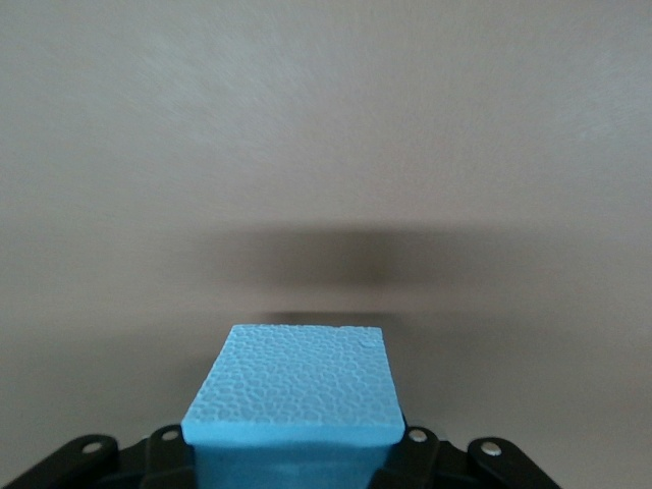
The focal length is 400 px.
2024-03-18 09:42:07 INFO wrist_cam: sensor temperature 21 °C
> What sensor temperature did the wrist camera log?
21 °C
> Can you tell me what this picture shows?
A light blue, foam-like block with a dimpled face sits between black gripper parts in front of a plain greyish-beige surface.
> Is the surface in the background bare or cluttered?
It is bare, with nothing on it but soft shadows.
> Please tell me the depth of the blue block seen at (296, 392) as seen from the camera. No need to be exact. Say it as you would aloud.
twelve centimetres
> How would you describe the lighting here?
Dim and soft, with blurry shadows
